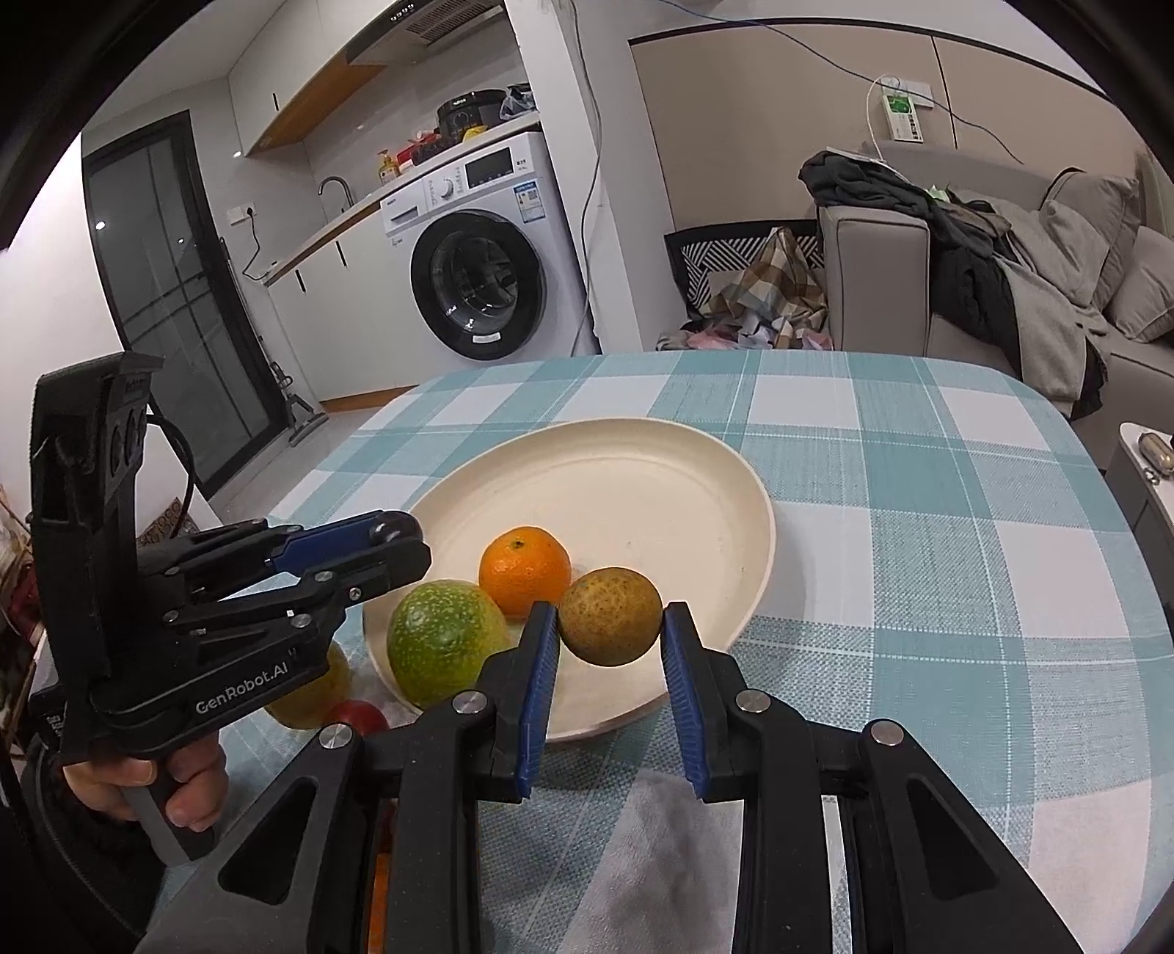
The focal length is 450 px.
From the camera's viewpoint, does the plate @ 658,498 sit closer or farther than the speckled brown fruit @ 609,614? Farther.
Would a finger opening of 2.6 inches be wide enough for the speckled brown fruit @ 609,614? Yes.
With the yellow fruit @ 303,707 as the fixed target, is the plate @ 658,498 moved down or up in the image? Down.
